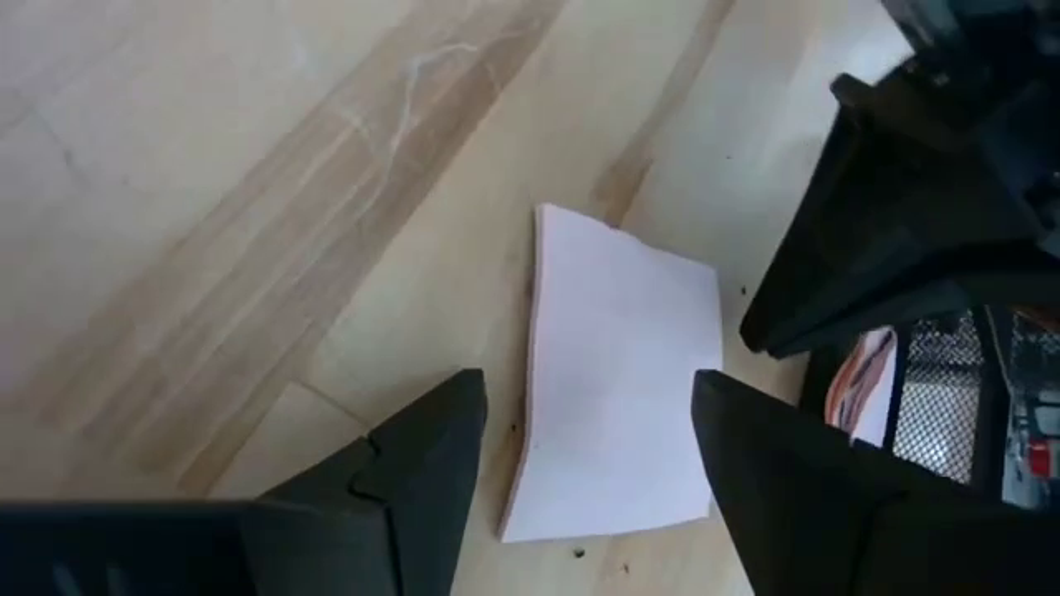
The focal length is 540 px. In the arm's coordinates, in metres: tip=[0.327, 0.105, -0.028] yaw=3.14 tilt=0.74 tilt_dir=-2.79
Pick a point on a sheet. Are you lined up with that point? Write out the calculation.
Sheet: pixel (621, 381)
Spot straight below the gripper: (552, 381)
Error right in the picture ≈ 0.021 m
Error up in the picture ≈ -0.003 m
Picture right, in the arm's axes = (cos(yaw), sin(yaw)) = (cos(3.14), sin(3.14)) = (-1.000, 0.002)
Picture up, in the arm's axes = (-sin(yaw), cos(yaw)) = (-0.002, -1.000)
Move = error right * picture right + error up * picture up = 0.021 * (-1.000, 0.002) + (-0.003) * (-0.002, -1.000) = (-0.021, 0.003) m
New position = tip + move = (0.327, 0.105) + (-0.021, 0.003) = (0.306, 0.108) m
Distance to move = sqrt((-0.021)^2 + 0.003^2) = 0.021 m
Lined up (within 0.02 m)? 0.021 >= 0.02, so no
